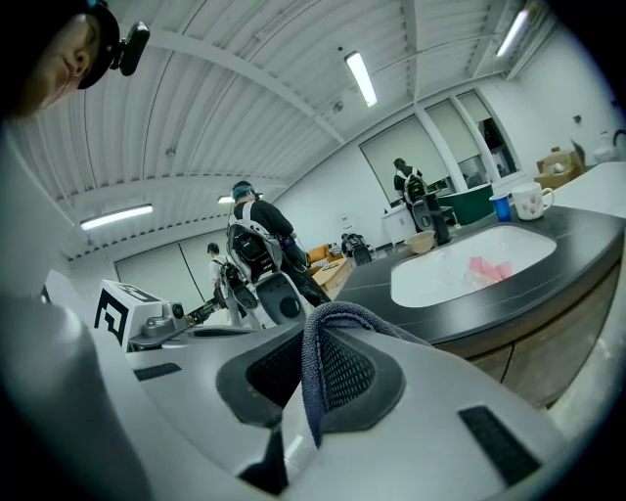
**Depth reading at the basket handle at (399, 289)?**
No basket handle in view, so I can't say.

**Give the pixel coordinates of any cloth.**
(315, 328)

